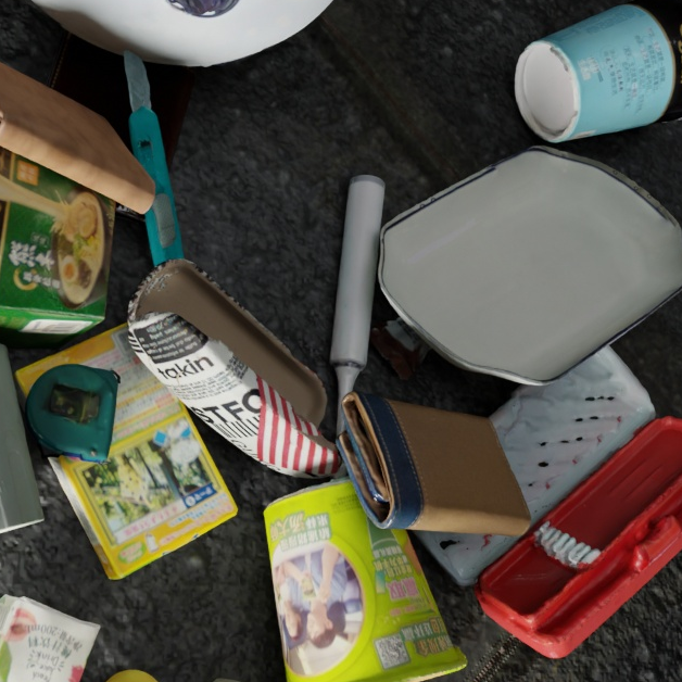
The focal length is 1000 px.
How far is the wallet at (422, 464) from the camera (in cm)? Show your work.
Edges: (345, 464), (509, 464)
Physical span: about 10.1 cm
Span in the image = 509 - 345 = 164 px
Depth = focal length * physical span / span in the image = 1000 * 10.1 / 164 = 61.6 cm
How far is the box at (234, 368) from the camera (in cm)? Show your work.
Edges: (139, 285), (337, 471)
Physical span: about 16.9 cm
Span in the image = sqrt((337 - 139)^2 + (471 - 285)^2) = 272 px
Depth = focal length * physical span / span in the image = 1000 * 16.9 / 272 = 62.1 cm
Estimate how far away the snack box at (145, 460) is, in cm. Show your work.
Edges: (71, 346), (175, 551)
Physical span: about 14.2 cm
Span in the image = sqrt((175 - 71)^2 + (551 - 346)^2) = 230 px
Depth = focal length * physical span / span in the image = 1000 * 14.2 / 230 = 61.7 cm
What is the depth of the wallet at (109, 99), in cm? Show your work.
Edges: (50, 78), (185, 118)
Physical span: about 9.5 cm
Span in the image = sqrt((185 - 50)^2 + (118 - 78)^2) = 141 px
Depth = focal length * physical span / span in the image = 1000 * 9.5 / 141 = 67.4 cm
